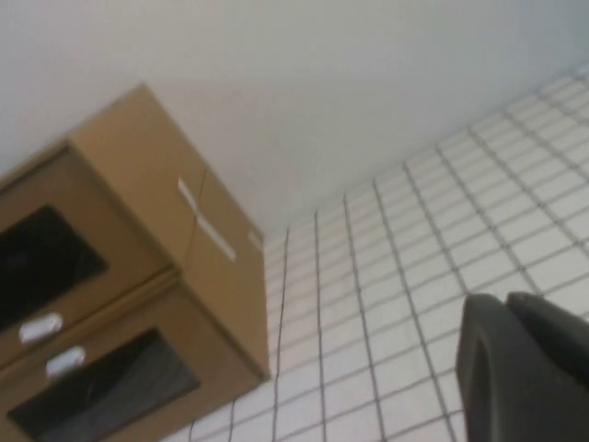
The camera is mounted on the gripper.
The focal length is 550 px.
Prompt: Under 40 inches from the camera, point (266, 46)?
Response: yes

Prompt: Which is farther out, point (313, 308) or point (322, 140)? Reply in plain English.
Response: Point (322, 140), I'd say.

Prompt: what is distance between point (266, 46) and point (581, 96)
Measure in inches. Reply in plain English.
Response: I get 14.9 inches.

